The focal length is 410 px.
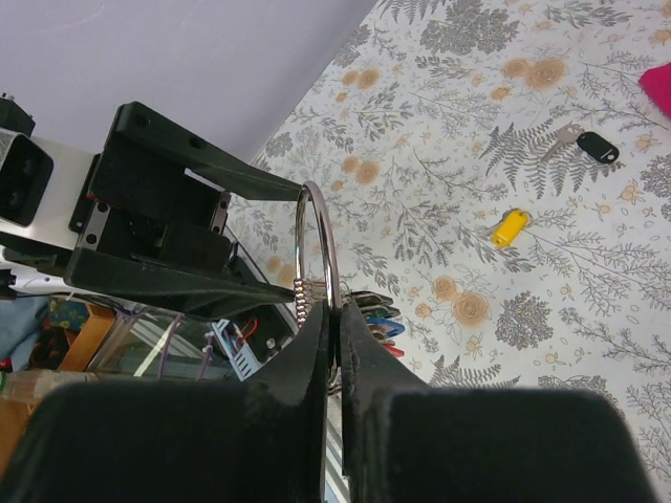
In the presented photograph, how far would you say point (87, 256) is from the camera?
218mm

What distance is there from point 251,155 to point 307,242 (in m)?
0.289

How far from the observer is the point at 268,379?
78 millimetres

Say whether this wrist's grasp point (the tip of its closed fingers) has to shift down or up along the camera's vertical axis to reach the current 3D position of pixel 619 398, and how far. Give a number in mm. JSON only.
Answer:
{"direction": "down", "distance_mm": 113}

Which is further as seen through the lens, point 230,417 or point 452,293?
point 452,293

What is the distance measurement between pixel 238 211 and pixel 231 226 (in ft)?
0.106

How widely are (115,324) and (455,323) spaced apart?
72.8 cm

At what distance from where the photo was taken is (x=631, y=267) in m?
0.400

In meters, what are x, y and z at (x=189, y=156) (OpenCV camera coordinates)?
(-0.090, -0.060, 0.246)

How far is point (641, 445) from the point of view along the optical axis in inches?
14.02

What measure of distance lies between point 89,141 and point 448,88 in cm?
57.9

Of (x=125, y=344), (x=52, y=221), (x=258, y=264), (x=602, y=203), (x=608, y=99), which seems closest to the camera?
(x=52, y=221)

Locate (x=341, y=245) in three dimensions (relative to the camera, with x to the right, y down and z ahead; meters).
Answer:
(0.003, -0.016, 0.607)

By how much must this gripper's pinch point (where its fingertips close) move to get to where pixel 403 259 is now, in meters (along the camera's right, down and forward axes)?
(0.085, -0.015, 0.393)

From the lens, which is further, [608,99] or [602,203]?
[608,99]

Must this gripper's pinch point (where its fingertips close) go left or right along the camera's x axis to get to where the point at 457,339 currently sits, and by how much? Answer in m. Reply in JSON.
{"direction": "right", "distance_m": 0.137}

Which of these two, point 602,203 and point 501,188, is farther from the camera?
point 501,188

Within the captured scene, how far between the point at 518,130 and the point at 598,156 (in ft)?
0.326

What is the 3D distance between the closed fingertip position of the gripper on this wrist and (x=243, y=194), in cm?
15.8

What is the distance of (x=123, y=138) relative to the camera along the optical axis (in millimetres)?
238

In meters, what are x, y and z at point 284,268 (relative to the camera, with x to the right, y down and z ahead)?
(-0.087, 0.020, 0.654)

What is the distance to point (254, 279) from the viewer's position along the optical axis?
68.1cm

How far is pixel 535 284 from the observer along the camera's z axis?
0.444 m

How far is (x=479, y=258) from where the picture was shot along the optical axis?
487 millimetres

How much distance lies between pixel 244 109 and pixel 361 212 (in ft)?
1.174

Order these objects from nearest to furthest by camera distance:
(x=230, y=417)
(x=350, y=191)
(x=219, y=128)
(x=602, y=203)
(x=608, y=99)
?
(x=230, y=417) < (x=602, y=203) < (x=608, y=99) < (x=350, y=191) < (x=219, y=128)

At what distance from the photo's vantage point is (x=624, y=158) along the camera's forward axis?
43.3cm
